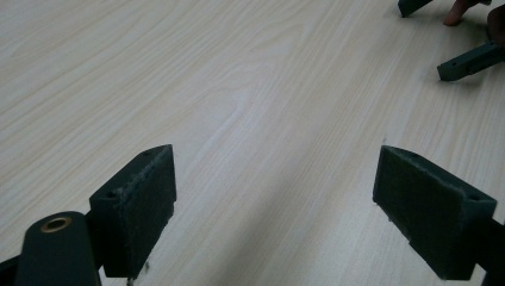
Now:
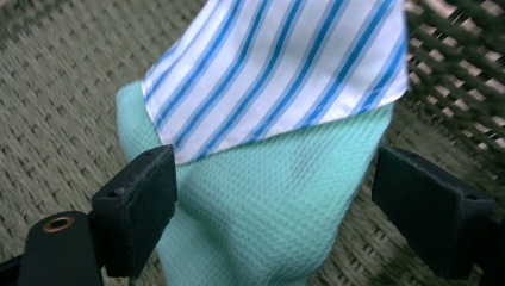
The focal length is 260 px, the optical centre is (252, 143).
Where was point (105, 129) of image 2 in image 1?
out of view
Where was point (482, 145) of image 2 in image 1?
out of view
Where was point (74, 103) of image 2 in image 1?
out of view
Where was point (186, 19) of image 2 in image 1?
out of view
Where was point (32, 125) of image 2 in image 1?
out of view
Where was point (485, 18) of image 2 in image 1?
out of view
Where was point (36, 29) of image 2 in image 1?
out of view
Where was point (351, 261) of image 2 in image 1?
out of view
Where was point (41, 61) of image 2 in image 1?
out of view
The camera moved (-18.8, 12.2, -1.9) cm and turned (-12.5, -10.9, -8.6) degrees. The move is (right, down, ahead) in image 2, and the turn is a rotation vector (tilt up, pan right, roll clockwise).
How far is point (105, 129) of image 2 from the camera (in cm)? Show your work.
In image 1: out of view, so can't triangulate
Estimated depth ≈ 17.7 cm
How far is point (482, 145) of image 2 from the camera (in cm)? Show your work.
In image 1: out of view, so can't triangulate
Estimated depth ≈ 14.9 cm
